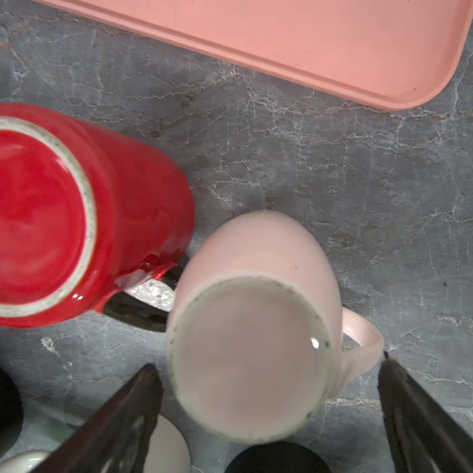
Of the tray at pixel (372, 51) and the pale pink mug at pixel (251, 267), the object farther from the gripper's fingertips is the tray.
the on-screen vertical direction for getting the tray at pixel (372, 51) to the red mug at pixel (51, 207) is down
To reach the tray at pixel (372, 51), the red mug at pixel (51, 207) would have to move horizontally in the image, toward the right.
